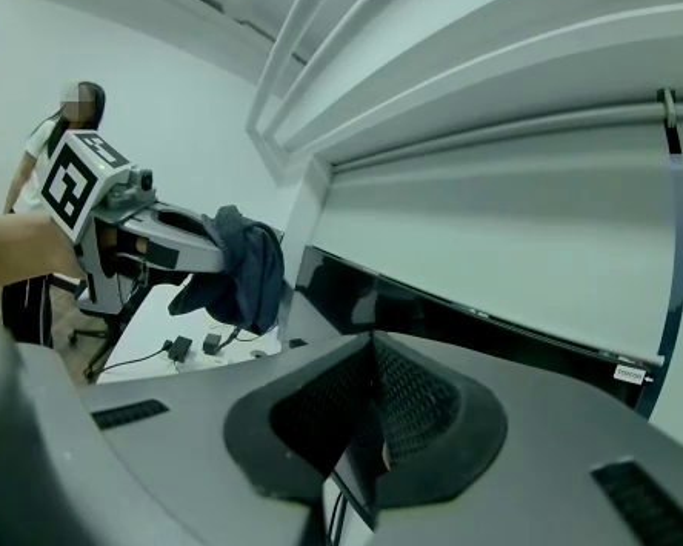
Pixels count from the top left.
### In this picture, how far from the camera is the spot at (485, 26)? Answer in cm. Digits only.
37.5

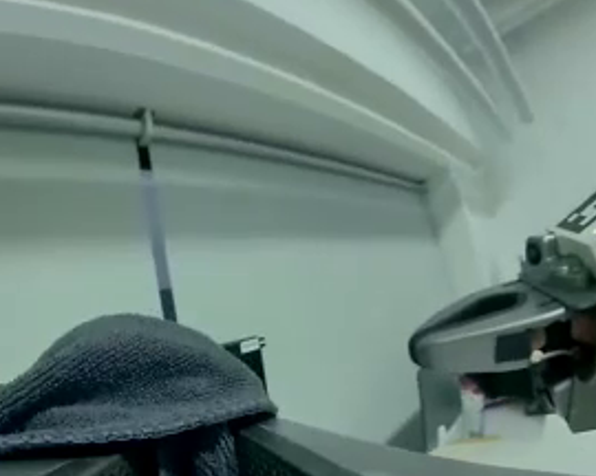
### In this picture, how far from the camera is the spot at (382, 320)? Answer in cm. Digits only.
132.9

